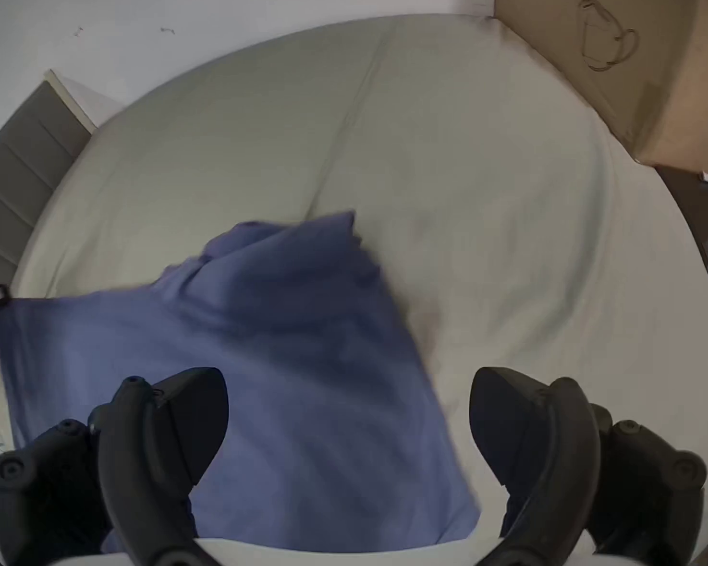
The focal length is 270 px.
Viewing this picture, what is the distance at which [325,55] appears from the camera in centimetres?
38.0

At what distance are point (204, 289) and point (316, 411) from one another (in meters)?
0.133

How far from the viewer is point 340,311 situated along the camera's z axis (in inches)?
7.50

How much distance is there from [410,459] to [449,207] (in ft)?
0.616

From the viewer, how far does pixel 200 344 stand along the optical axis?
200 mm

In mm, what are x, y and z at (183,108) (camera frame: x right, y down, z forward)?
(-354, -351, 409)

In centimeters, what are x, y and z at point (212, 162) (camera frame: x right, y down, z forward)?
(-18.3, -15.1, 29.5)

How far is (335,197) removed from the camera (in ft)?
0.766

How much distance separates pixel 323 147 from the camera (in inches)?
10.40

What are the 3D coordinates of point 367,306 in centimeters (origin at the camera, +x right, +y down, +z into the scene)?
(0.9, 1.6, 18.8)

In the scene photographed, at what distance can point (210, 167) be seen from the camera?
0.954ft

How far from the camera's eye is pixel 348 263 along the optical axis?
0.656 feet

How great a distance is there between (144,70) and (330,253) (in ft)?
3.235

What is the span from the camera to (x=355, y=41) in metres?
0.392

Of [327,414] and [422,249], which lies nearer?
[327,414]

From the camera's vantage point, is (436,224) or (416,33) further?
(416,33)

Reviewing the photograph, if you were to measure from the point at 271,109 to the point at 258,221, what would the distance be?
207 mm

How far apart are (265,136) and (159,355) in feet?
0.902

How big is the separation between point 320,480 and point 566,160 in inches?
14.00

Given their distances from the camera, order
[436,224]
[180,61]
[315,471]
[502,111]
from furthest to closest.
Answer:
1. [180,61]
2. [502,111]
3. [436,224]
4. [315,471]

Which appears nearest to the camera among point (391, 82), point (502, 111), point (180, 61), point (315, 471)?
point (315, 471)

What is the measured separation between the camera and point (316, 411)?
0.169 metres

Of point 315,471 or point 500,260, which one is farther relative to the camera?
point 500,260
